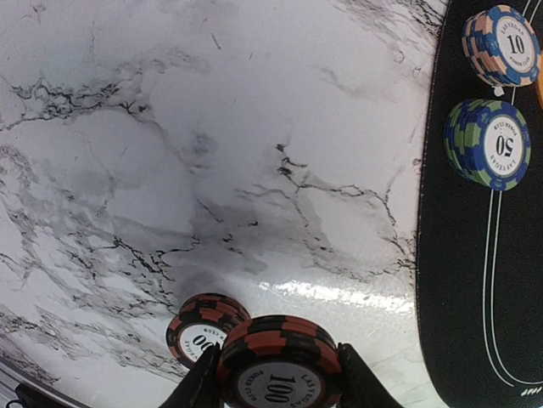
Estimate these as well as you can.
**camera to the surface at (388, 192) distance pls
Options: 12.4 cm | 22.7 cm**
12.4 cm

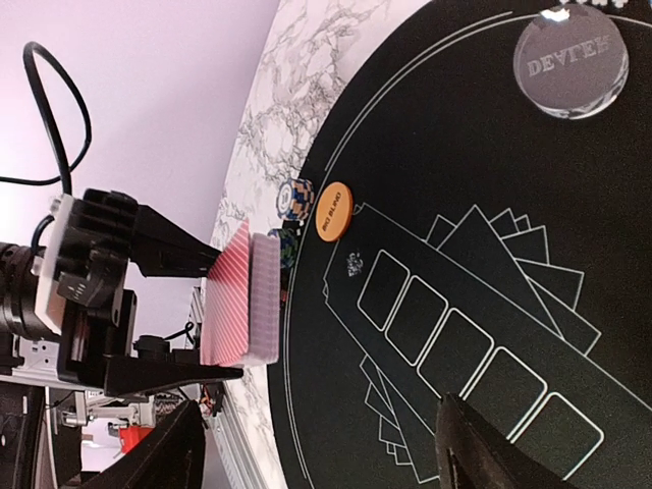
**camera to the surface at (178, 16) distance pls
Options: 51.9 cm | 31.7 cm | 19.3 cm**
51.9 cm

